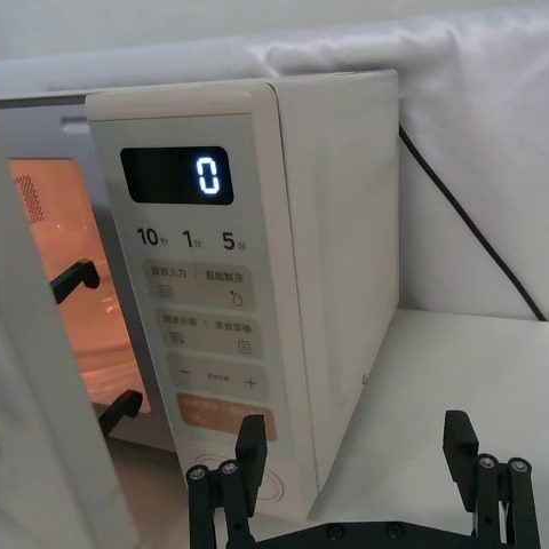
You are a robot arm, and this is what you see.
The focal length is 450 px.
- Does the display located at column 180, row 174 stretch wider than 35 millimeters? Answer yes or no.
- No
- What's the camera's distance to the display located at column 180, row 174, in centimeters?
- Roughly 18.9 centimeters
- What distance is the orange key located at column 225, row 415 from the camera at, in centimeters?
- Roughly 24.3 centimeters
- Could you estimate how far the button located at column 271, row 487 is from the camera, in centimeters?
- Roughly 25.8 centimeters
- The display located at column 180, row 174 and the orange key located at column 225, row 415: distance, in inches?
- Roughly 5.1 inches
